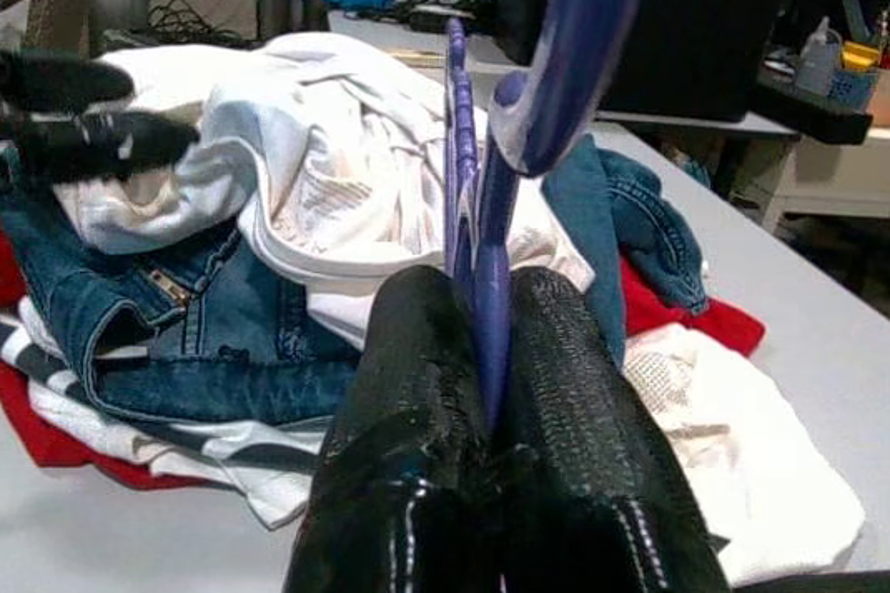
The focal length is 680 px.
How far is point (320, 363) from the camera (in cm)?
31.5
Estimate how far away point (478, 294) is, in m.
0.077
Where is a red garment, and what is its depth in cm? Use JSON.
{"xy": [722, 322], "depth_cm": 46.1}
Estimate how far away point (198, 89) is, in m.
0.379
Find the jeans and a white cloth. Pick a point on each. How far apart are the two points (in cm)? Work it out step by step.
Jeans: pixel (228, 342), depth: about 32.6 cm
White cloth: pixel (767, 492), depth: about 31.6 cm
Gap in the image plane: about 26.3 cm
Depth gap = 32.6 - 31.6 = 1.0 cm
Distance = sqrt(gap in the image plane^2 + depth gap^2) = sqrt(26.3^2 + 1.0^2) = 26.3 cm
